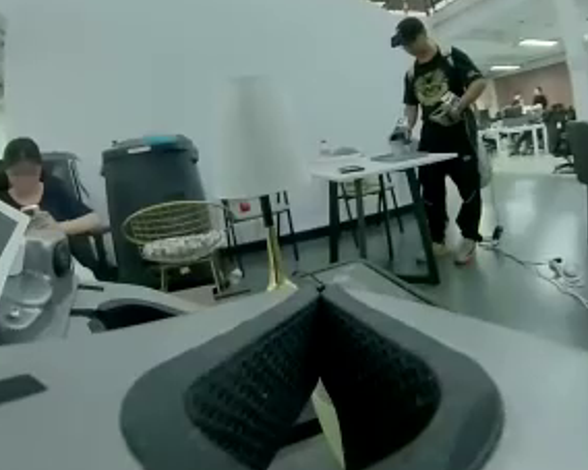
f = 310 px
Input: depth of point (x=576, y=15)
(Unit: centimeters)
Output: 206 centimetres
Input: nearer the camera? point (x=427, y=1) or point (x=377, y=253)
Output: Point (x=377, y=253)
Input: What distance is there between point (x=576, y=15) and point (x=154, y=270) in centimeters?
Output: 458 centimetres
Input: What's the depth to point (x=154, y=270) in centimeters?
Output: 181 centimetres
Input: Which object lies further away from the lens, point (x=442, y=19) or point (x=576, y=9)?
Output: Point (x=442, y=19)
Input: What depth does the camera see point (x=191, y=63) at in centimeters?
Output: 220 centimetres
Input: Any idea how far point (x=576, y=9) is from point (x=191, y=63) in centimeters?
Output: 411 centimetres
Input: How far apart are point (x=427, y=1) and point (x=377, y=253) in real space, point to point in centimeters?
Output: 484 centimetres
